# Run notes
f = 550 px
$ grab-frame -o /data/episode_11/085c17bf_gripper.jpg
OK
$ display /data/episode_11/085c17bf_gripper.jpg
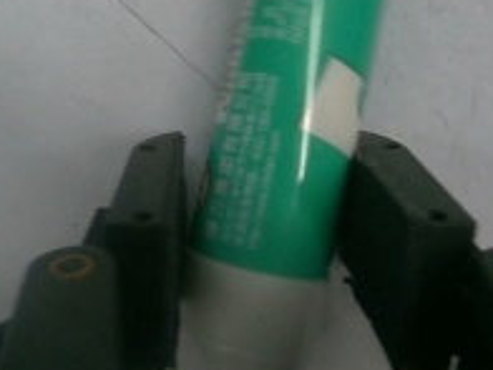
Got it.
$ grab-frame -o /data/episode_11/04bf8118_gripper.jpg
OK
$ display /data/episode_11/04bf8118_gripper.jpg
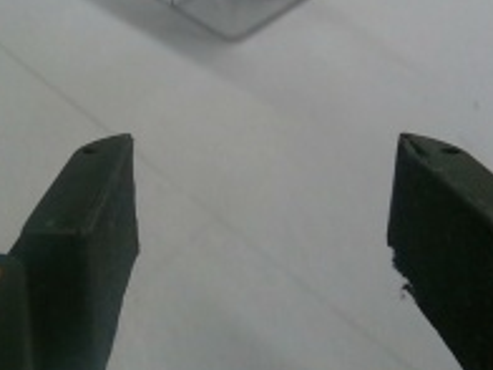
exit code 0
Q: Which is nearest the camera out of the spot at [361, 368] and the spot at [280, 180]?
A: the spot at [361, 368]
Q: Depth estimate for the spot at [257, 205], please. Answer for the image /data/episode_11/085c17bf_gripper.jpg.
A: approximately 8.1 cm
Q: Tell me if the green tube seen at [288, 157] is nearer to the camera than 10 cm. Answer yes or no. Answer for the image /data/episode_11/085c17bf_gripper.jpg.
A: yes
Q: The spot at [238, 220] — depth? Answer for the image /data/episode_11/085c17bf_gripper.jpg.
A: approximately 8.2 cm
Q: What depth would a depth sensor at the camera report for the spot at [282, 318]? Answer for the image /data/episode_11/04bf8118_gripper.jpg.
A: approximately 17.1 cm
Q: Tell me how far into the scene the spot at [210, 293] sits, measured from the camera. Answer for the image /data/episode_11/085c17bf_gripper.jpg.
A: approximately 8.4 cm
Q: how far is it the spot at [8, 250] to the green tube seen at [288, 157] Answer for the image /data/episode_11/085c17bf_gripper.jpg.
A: approximately 6.9 cm
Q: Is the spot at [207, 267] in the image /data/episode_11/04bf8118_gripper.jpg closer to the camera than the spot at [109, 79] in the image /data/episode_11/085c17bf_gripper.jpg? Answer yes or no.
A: no
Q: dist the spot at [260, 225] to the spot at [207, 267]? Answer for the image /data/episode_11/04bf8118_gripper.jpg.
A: approximately 2.4 cm
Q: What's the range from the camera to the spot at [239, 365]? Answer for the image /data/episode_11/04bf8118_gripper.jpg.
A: approximately 16.2 cm
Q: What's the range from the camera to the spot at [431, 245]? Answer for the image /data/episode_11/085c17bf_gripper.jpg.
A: approximately 7.1 cm
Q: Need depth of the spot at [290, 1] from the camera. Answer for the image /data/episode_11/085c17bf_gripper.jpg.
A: approximately 8.0 cm
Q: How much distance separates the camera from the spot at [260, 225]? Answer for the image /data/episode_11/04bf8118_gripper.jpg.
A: approximately 19.0 cm
